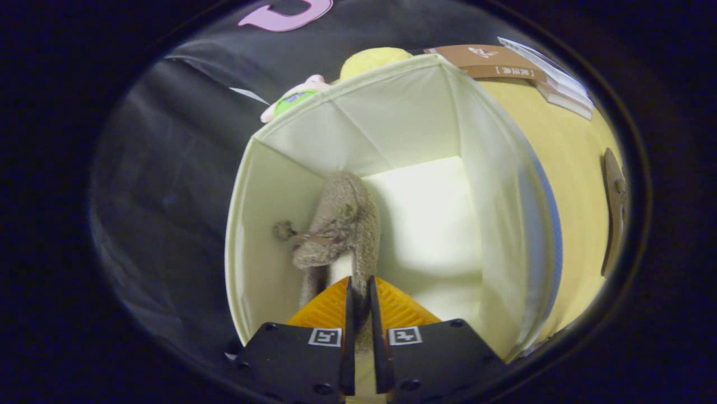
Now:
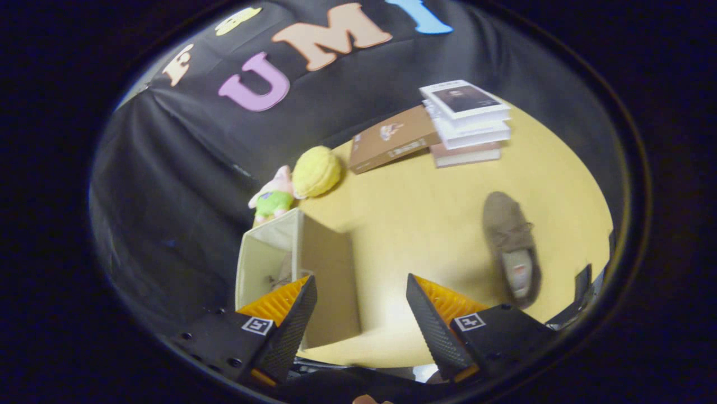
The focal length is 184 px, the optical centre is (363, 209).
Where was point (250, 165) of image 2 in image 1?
[263, 83]
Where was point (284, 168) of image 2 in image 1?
[316, 76]
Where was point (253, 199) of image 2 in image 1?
[270, 108]
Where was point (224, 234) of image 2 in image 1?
[224, 172]
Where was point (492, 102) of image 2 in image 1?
out of view
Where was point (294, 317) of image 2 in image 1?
on the gripper
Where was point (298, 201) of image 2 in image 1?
hidden
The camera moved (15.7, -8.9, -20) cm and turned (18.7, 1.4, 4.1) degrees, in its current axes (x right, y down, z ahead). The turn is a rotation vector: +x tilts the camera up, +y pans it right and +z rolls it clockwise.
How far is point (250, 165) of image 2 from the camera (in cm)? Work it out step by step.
In image 1: (263, 83)
Lens distortion: too large to triangulate
Estimated depth ≈ 87.4 cm
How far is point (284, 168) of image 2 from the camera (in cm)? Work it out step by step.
In image 1: (316, 76)
Lens distortion: too large to triangulate
Estimated depth ≈ 70.6 cm
